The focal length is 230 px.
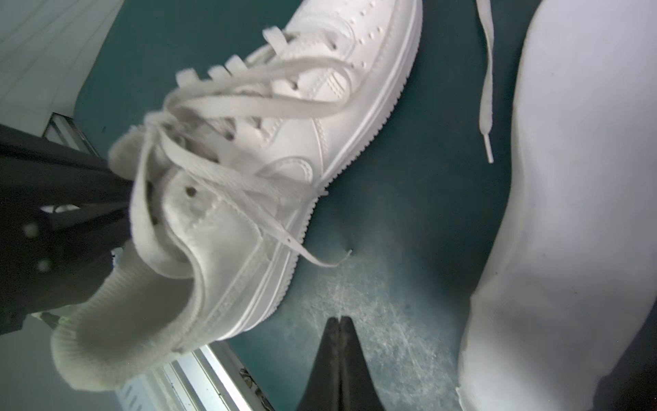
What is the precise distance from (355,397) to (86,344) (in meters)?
0.126

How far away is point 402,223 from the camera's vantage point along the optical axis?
0.568ft

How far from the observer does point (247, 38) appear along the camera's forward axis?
254mm

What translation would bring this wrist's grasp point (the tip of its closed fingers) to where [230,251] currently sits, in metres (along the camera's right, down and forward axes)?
(-0.053, -0.029, 0.013)

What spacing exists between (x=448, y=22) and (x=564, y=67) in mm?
83

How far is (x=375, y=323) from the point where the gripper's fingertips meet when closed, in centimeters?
8.8

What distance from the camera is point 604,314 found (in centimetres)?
12.2

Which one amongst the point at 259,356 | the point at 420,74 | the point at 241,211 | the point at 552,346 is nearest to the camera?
the point at 241,211

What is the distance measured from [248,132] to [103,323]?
110mm

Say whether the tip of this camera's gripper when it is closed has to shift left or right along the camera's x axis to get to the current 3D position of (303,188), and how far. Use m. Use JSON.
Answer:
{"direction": "left", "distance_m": 0.022}

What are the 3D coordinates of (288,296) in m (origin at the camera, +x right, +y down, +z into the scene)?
(-0.039, 0.077, 0.200)

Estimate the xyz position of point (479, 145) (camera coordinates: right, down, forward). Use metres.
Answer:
(0.101, -0.037, 0.161)

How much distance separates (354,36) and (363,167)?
0.086m

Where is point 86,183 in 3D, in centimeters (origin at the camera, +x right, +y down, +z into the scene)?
(-10.1, -0.7, 9.4)

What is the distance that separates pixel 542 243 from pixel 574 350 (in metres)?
0.055

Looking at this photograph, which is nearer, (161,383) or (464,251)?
(464,251)

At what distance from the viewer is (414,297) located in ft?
0.540

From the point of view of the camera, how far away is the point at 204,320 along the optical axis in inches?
4.38

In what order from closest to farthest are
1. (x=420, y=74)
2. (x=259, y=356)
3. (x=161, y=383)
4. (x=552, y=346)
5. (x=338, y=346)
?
(x=338, y=346)
(x=552, y=346)
(x=420, y=74)
(x=259, y=356)
(x=161, y=383)

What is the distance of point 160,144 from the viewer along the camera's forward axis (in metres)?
0.100

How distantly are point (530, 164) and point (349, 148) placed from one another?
0.360 feet

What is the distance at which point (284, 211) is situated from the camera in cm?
13.0

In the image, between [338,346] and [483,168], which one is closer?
[338,346]

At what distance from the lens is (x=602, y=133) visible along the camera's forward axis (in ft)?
0.412

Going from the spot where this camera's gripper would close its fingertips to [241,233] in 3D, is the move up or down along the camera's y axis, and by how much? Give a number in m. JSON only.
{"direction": "up", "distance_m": 0.037}

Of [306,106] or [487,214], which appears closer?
[306,106]

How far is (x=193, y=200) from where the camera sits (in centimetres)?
9.7
